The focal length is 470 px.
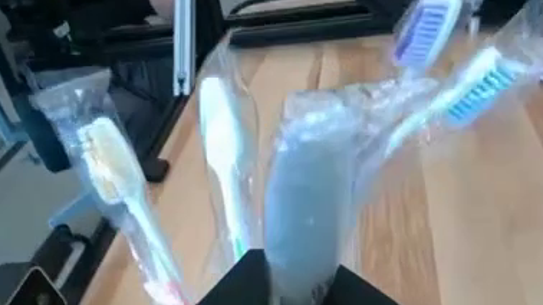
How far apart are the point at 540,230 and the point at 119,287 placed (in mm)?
276

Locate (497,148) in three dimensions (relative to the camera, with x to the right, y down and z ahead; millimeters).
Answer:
(172, -2, 368)

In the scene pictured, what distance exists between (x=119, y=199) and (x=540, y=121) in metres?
0.354

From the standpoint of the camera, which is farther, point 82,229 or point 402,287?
point 82,229

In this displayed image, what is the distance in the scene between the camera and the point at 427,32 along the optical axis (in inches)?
7.37

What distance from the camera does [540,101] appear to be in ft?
1.346

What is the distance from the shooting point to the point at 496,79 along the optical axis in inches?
6.78

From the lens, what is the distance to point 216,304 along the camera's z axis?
2.91 inches

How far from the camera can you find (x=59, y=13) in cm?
63.3

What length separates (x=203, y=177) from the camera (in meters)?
0.396

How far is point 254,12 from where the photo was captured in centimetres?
67.9

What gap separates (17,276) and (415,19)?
9.69 inches

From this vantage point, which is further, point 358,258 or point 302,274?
point 358,258

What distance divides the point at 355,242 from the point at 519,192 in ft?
0.389

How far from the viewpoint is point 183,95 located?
528mm

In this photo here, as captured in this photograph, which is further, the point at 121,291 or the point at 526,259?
the point at 121,291

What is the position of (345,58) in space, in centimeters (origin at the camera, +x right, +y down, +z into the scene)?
(8.1, -10.4, 53.7)

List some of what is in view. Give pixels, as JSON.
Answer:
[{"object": "white wrapped toothbrush", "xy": [299, 202]}]
